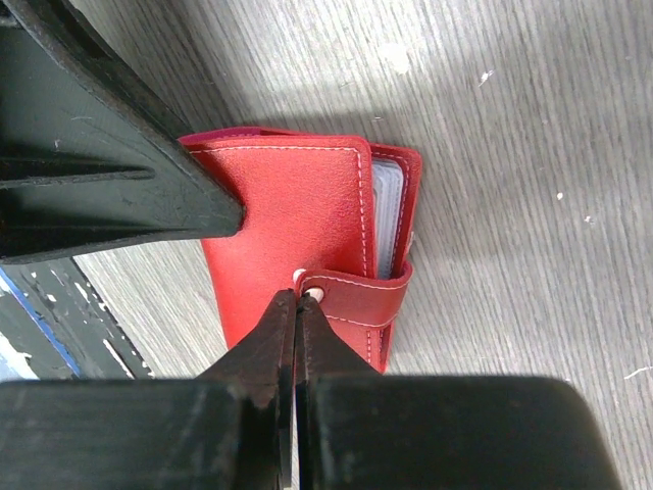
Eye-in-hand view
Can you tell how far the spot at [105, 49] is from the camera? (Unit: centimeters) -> It's about 13.4 centimeters away.
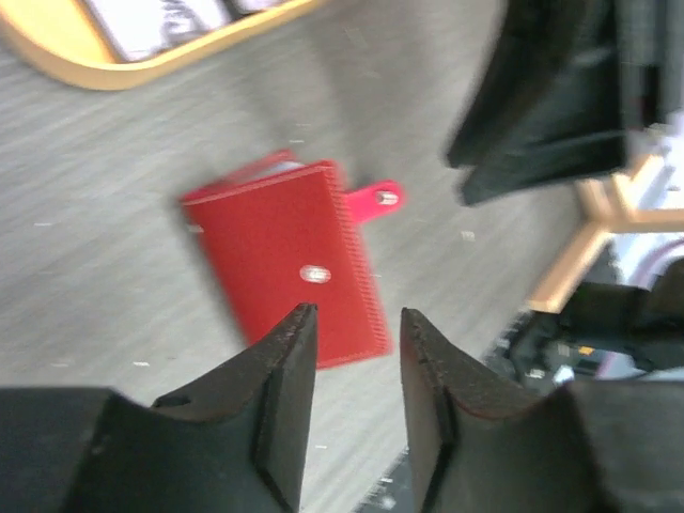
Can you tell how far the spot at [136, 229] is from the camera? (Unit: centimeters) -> It's about 22.7 centimeters away.
